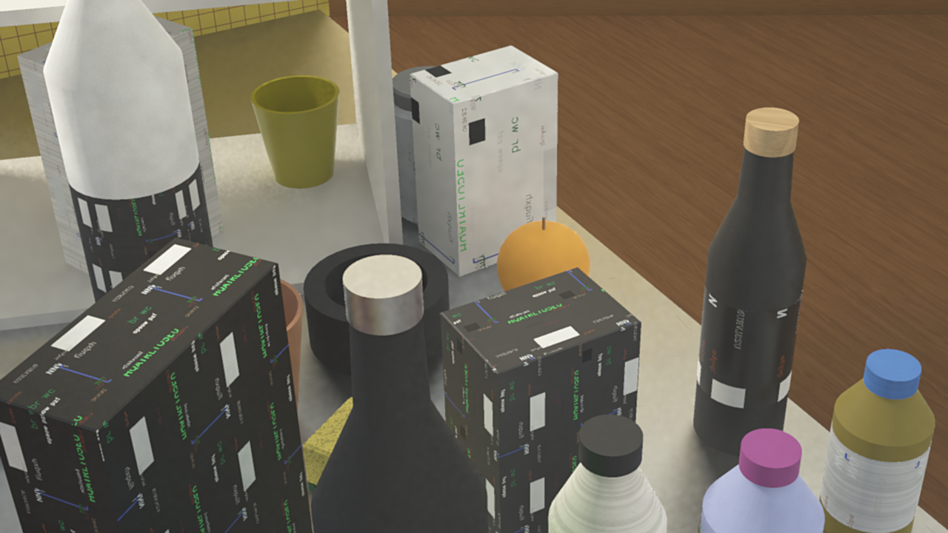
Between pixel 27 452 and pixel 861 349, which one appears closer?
pixel 27 452

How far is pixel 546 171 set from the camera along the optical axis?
103.2cm

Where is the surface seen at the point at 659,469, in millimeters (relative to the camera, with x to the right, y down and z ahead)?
(121, 132, 839)

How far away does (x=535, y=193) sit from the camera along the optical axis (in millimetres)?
1037

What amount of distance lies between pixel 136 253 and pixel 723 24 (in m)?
2.35

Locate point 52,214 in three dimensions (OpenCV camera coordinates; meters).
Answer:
(-0.364, -0.045, 1.113)

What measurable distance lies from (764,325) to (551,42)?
222.0 centimetres

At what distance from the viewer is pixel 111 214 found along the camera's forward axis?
33.36 inches

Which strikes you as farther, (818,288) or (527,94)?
(818,288)

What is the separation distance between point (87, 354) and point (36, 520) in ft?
0.28

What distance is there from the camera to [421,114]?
1001mm

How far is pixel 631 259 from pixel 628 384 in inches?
57.31

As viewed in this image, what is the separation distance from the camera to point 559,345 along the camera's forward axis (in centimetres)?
69.2

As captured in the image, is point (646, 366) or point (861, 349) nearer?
point (646, 366)

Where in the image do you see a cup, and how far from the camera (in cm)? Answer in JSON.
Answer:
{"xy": [298, 133], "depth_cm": 110.1}

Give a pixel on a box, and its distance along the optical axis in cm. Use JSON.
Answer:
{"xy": [535, 386], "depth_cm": 69.2}

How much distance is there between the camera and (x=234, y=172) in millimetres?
1167

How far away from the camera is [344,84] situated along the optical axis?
1344 millimetres

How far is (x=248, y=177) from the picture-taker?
1160 mm
